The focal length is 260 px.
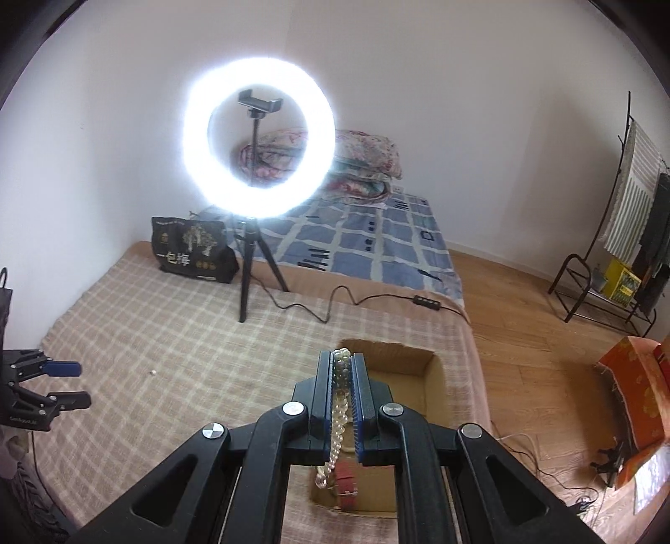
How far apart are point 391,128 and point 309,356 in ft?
4.639

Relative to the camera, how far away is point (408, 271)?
2.436 feet

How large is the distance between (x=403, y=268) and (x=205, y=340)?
569 mm

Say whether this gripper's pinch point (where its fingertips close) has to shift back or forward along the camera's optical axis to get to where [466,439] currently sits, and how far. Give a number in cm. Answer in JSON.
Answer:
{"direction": "back", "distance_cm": 6.8}

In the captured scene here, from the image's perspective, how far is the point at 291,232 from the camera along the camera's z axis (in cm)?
84.1

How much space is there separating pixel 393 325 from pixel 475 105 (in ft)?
4.790

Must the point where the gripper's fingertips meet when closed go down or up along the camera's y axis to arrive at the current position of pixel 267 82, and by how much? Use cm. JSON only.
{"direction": "up", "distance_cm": 32.8}

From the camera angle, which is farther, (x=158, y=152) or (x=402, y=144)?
(x=402, y=144)

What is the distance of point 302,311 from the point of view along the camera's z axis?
1.745ft

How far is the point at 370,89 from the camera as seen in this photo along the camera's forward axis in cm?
115.3

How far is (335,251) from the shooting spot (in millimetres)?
781

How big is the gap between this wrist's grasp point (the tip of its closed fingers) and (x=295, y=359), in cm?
32.6

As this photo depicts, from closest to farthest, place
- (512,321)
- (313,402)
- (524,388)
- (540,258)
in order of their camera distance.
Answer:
(313,402) < (524,388) < (512,321) < (540,258)

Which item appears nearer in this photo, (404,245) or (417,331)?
(417,331)

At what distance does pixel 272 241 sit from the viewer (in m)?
0.782

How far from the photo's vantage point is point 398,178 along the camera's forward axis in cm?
105.6

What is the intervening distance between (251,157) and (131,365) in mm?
428

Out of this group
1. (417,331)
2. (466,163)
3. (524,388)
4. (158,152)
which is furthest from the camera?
(466,163)

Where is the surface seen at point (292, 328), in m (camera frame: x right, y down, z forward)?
(-0.086, 0.073, 0.494)

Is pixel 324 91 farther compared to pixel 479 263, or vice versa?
pixel 479 263

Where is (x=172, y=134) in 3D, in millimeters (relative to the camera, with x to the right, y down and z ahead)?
(-564, -534, 628)

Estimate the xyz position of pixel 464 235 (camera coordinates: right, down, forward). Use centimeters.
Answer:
(87.3, -37.7, 159.5)

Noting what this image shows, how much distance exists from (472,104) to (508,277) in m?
1.156

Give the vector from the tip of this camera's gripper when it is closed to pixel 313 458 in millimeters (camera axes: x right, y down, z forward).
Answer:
(-8, 15, -63)

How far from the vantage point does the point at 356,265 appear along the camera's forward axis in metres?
0.730

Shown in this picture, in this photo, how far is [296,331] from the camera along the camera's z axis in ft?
1.604

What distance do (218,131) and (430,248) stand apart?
1.013 meters
